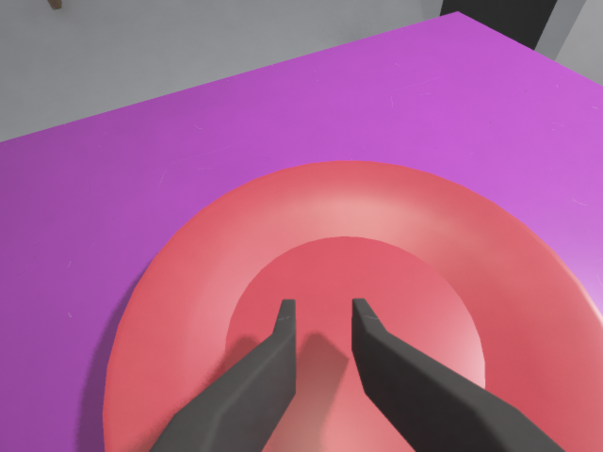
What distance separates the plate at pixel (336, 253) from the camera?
7.4 in.
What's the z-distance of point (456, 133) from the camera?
9.8 in.
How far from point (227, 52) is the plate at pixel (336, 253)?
84.0 in.
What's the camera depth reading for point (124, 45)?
84.5 in.
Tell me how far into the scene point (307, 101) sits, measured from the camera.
11.3 in.
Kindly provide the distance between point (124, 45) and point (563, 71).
97.8 in.
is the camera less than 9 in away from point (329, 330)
Yes.
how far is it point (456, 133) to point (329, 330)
6.9 in.
